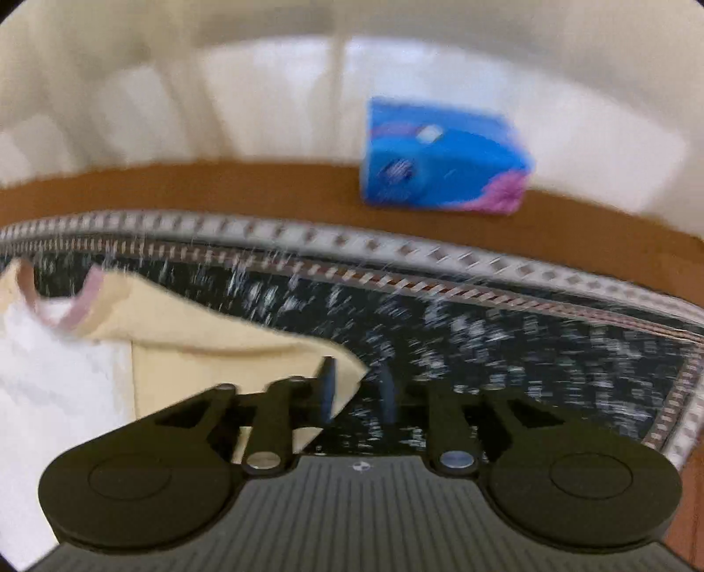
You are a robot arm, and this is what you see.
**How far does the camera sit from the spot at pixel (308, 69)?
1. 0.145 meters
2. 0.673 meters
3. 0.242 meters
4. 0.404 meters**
3

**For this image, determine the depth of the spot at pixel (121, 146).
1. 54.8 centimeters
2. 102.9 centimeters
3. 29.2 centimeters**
3

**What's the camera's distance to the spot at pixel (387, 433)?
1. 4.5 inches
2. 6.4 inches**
2

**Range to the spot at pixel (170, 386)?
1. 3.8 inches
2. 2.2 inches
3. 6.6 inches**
3

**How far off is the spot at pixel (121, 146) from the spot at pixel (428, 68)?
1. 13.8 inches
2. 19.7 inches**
1

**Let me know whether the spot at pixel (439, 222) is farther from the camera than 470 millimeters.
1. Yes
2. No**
2

